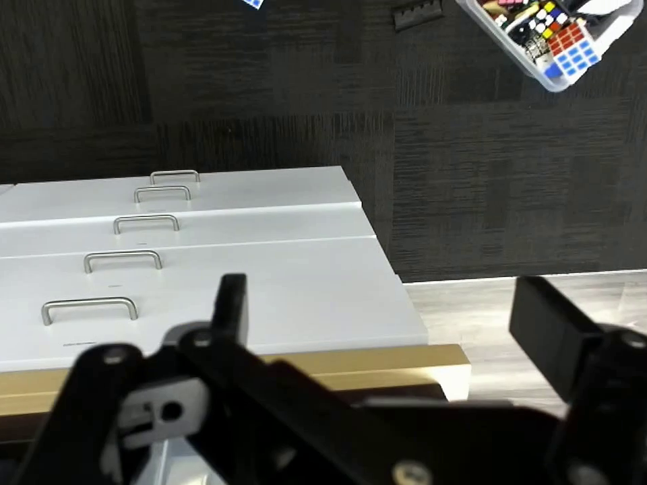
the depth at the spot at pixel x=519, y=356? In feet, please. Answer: 5.4 ft
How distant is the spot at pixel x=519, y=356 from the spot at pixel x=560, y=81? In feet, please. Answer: 2.9 ft
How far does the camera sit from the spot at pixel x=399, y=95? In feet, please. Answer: 4.2 ft
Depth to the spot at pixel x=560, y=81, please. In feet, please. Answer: 3.9 ft
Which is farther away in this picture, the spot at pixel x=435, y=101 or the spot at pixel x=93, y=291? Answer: the spot at pixel x=435, y=101
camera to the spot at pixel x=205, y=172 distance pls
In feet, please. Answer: 4.2 ft
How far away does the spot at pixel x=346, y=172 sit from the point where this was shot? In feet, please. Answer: 4.4 ft
